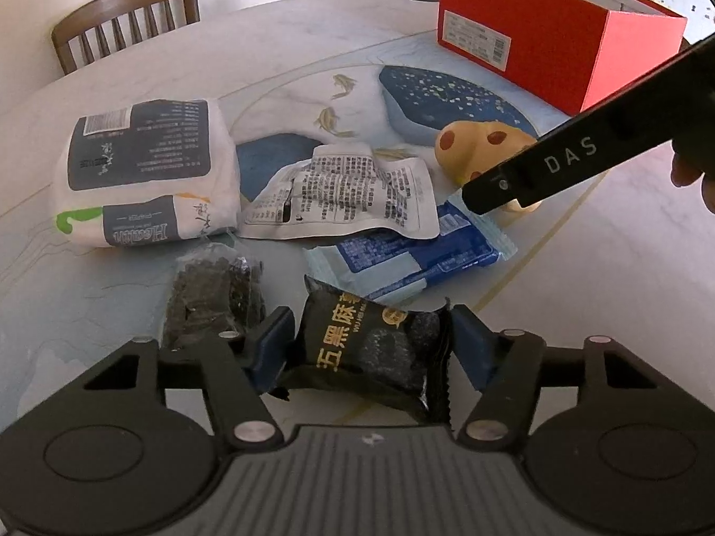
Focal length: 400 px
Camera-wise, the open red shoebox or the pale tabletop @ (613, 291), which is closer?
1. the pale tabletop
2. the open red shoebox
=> 1
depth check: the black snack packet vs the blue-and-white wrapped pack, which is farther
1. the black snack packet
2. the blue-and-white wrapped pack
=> 2
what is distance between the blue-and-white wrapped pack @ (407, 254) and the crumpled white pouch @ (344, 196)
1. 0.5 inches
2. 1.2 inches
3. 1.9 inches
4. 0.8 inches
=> 3
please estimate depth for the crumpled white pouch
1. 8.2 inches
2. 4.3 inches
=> 1
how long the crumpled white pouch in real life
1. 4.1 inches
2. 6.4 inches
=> 1
